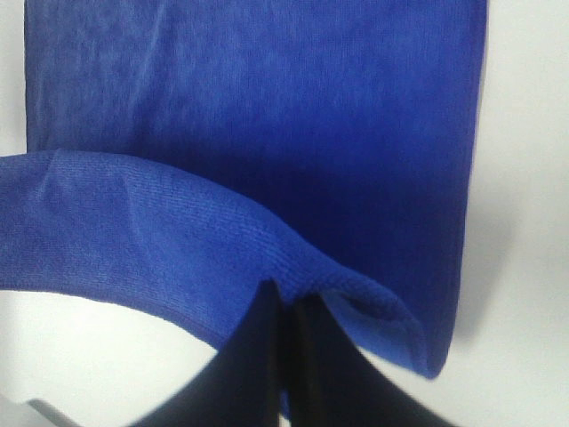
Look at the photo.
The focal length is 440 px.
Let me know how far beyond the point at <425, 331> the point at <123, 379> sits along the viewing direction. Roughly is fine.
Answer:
About 123 millimetres
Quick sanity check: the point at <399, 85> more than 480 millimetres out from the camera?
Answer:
No
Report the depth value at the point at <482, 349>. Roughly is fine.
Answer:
About 191 millimetres
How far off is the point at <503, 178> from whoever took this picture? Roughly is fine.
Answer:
About 180 millimetres
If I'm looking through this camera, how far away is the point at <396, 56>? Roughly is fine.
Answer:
About 195 millimetres
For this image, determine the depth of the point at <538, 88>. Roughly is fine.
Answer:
About 171 millimetres
